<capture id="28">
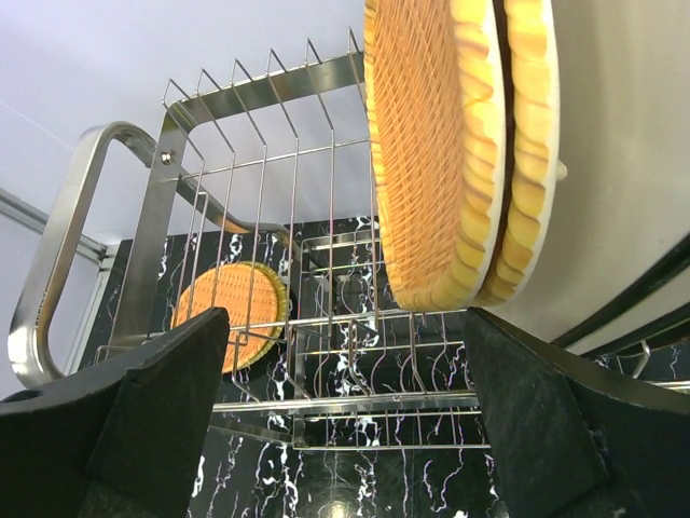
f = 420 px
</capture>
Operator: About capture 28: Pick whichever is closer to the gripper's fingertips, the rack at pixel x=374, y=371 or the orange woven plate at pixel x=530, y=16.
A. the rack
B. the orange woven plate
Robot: B. the orange woven plate
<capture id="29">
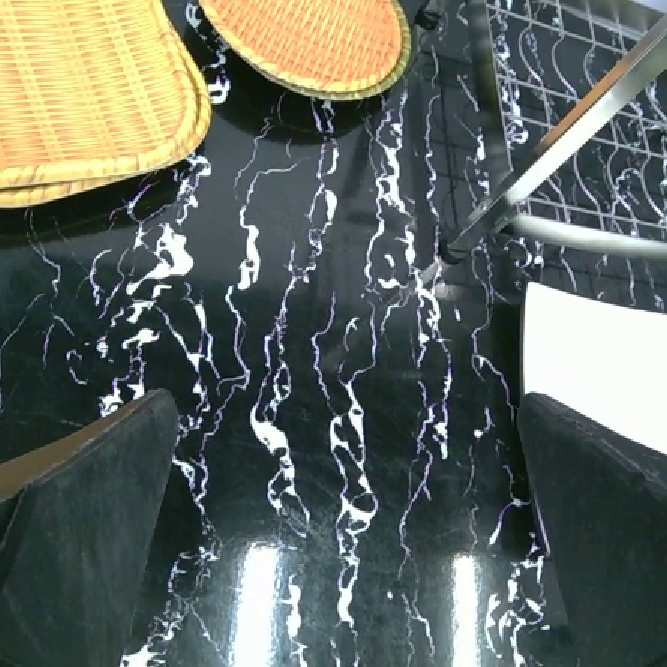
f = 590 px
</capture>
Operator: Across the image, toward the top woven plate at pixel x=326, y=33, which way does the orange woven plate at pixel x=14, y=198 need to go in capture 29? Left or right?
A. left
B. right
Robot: B. right
